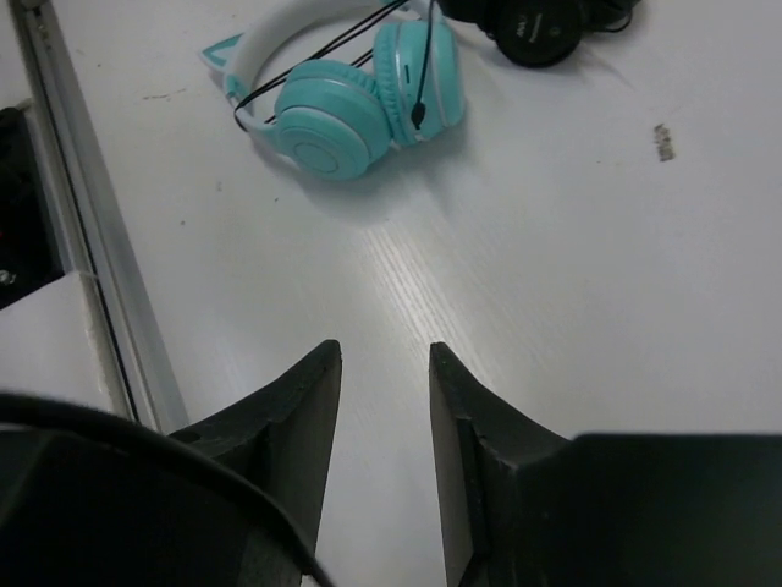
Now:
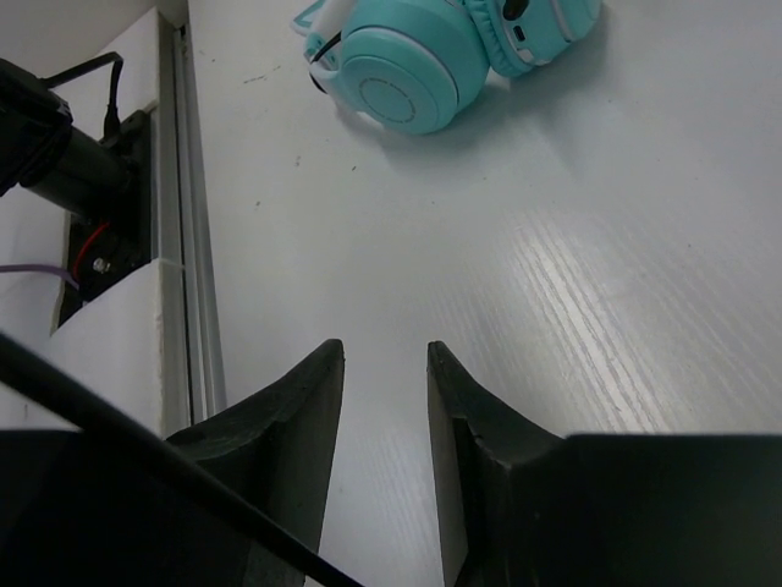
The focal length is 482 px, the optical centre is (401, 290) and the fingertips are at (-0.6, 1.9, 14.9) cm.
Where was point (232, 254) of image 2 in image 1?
[160, 268]
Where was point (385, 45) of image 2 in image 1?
[318, 122]
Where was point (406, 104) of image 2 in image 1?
[332, 162]
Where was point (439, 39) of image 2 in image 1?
[360, 122]
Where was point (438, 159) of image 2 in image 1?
[350, 199]
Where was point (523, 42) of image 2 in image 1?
[419, 130]
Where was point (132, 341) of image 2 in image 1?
[61, 352]
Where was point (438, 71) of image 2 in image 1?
[358, 143]
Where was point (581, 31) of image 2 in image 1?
[452, 121]
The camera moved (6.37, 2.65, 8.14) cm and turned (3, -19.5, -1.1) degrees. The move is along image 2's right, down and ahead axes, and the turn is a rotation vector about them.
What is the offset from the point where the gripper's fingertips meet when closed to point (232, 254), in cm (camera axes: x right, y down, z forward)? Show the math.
Match in image 1: (160, 268)
Lens distortion: small
With the camera's turn undone = (160, 268) rotated by (-3, 19.5, 1.1) degrees = (342, 292)
Parallax in x = 342 - 232 = 110 px
Pixels from centre = 342 - 401 = -59 px
Depth = (focal length * move right - pixels from centre * move ahead) / parallax = (482 * 6.37 - (-59) * 8.14) / 110 = (3070.34 - (-480.26)) / 110 = 3550.6 / 110 = 32.3 cm
Right of the camera = (x - centre x) * depth / focal length = (232 - 401) * 32.3 / 482 = -11.3 cm
Down from the camera = (y - centre y) * depth / focal length = (254 - 290) * 32.3 / 482 = -2.4 cm
Offset = (right, down, depth) - fingertips = (-11.3, -2.4, 32.3) - (-0.6, 1.9, 14.9) = (-10.7, -4.3, 17.4) cm
Is that point where the fingertips would close? no
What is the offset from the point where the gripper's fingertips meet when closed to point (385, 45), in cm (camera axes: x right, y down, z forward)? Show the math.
Match in image 1: (318, 122)
Lens distortion: small
With the camera's turn undone = (318, 122) rotated by (-3, 19.5, 1.1) degrees = (487, 150)
Parallax in y = 150 - 45 = 105 px
Pixels from centre = 150 - 290 = -140 px
Depth = (focal length * move down - pixels from centre * move ahead) / parallax = (482 * 2.65 - (-140) * 8.14) / 105 = (1277.3 - (-1139.6)) / 105 = 2416.9 / 105 = 23.0 cm
Right of the camera = (x - centre x) * depth / focal length = (385 - 401) * 23.0 / 482 = -0.8 cm
Down from the camera = (y - centre y) * depth / focal length = (45 - 290) * 23.0 / 482 = -11.7 cm
Offset = (right, down, depth) - fingertips = (-0.8, -11.7, 23.0) - (-0.6, 1.9, 14.9) = (-0.2, -13.6, 8.1) cm
Is that point where the fingertips would close? no
